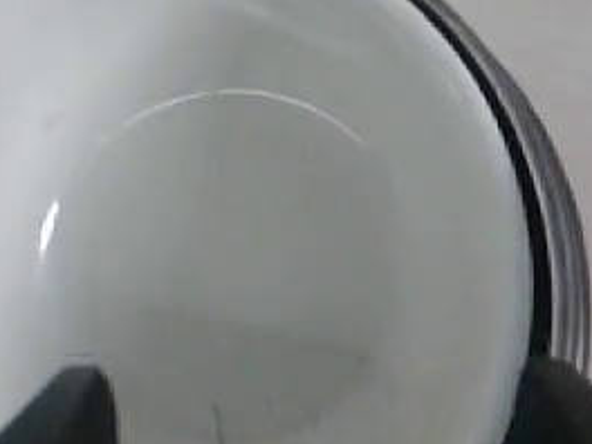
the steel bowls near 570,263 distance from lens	25 cm
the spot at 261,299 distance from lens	26 cm
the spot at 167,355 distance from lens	26 cm
